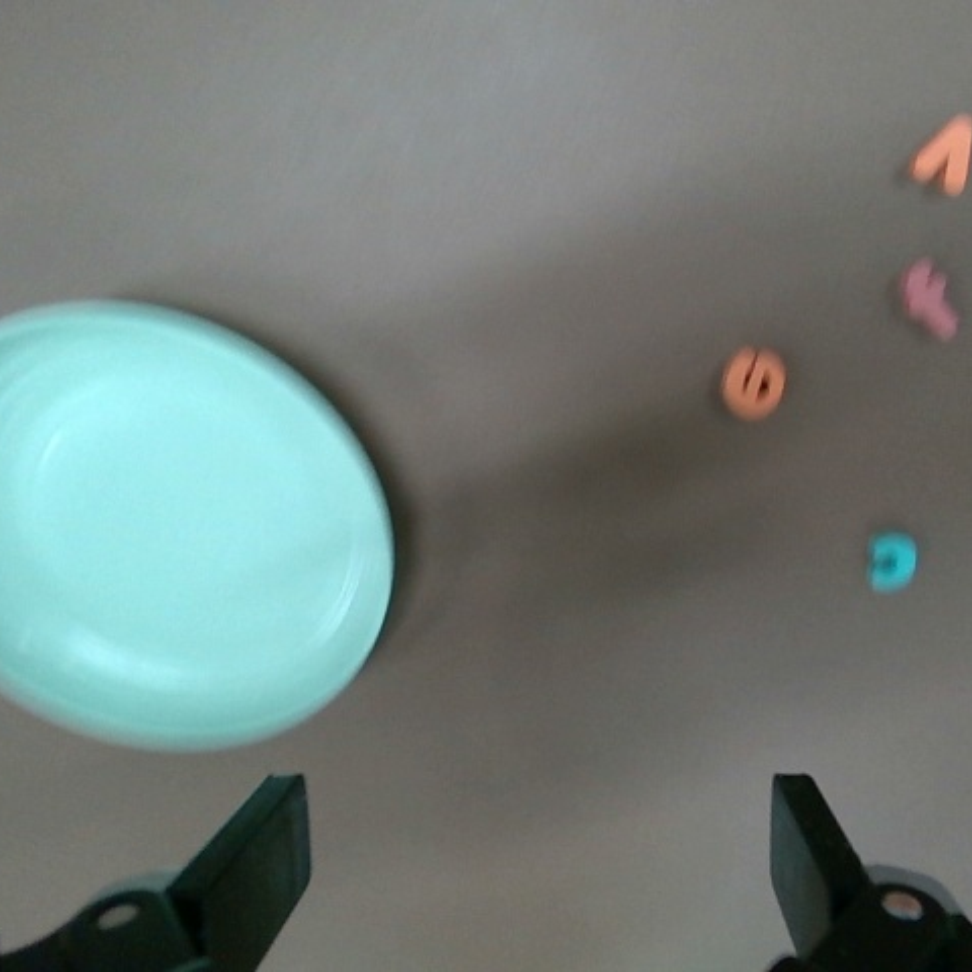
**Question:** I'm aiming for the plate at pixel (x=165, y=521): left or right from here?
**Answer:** left

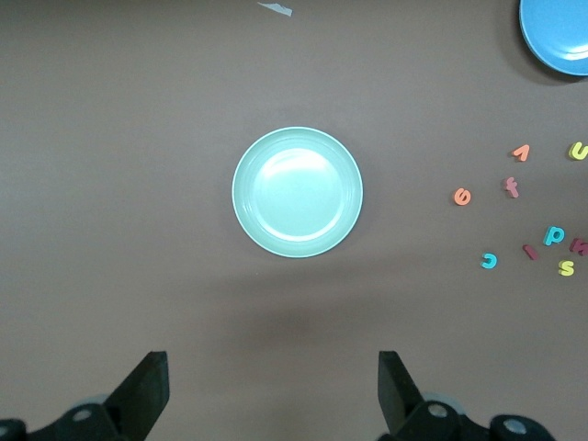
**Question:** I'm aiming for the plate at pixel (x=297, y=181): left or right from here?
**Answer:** right

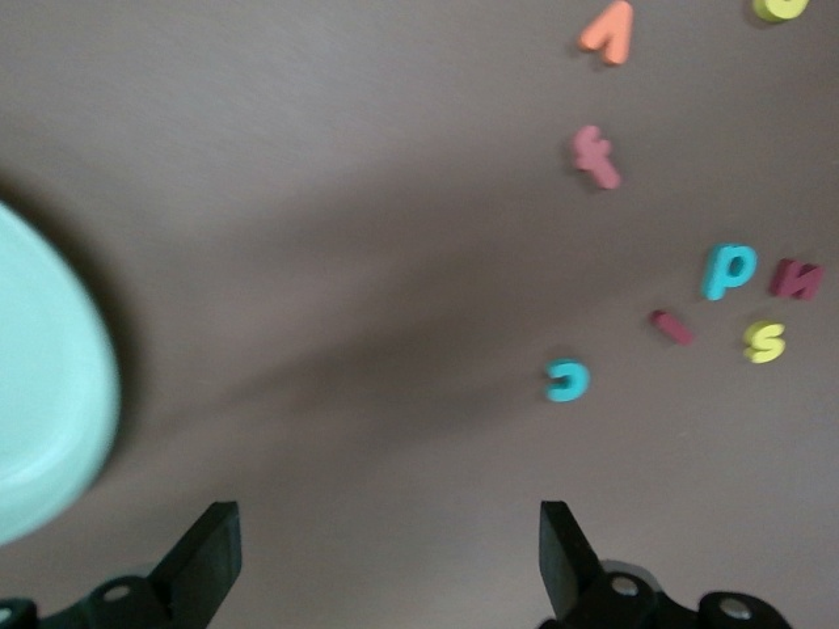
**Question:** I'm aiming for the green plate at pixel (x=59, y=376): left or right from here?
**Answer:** left

